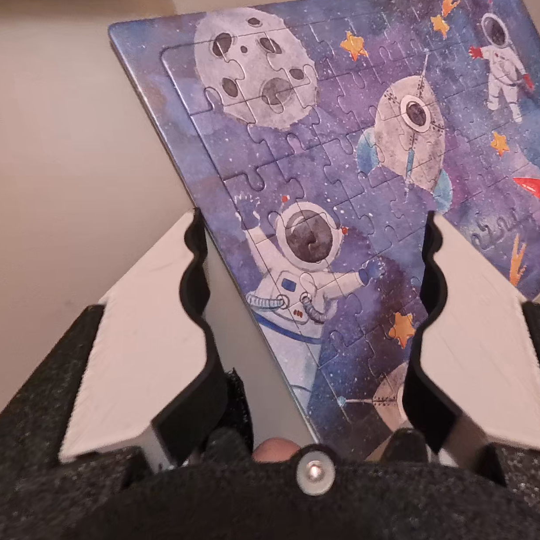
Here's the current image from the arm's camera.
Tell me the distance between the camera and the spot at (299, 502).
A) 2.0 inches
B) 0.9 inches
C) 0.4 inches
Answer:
A
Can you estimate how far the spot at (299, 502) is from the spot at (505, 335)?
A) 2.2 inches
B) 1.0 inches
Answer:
A
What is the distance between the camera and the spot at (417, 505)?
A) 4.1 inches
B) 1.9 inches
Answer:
B
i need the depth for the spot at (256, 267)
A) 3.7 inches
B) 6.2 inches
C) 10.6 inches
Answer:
B
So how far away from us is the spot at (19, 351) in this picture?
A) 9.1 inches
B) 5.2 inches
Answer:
B
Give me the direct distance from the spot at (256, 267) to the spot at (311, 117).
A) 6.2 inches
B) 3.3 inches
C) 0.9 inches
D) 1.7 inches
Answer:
B
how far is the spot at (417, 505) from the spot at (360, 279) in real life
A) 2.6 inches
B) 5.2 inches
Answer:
B
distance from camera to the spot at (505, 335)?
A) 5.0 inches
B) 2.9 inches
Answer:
B
